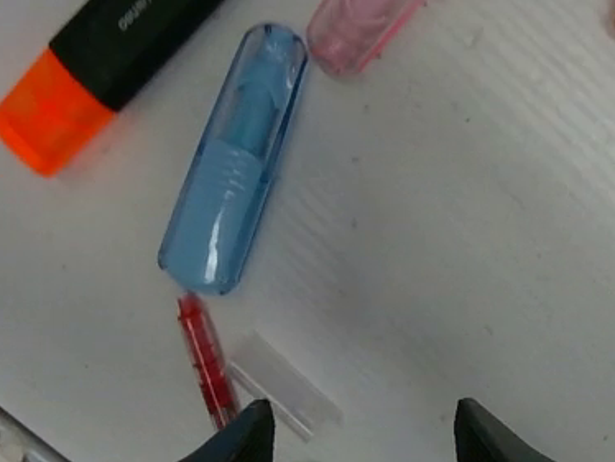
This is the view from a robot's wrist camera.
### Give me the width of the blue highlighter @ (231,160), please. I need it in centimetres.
Looks like 2.4 cm.

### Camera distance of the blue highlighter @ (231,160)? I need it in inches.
7.7 in or so.

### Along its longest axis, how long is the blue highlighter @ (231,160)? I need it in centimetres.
8.4 cm, roughly.

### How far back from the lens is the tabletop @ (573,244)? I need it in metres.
Its depth is about 0.208 m.

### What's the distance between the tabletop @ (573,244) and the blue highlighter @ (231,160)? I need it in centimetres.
I'd say 11.1 cm.

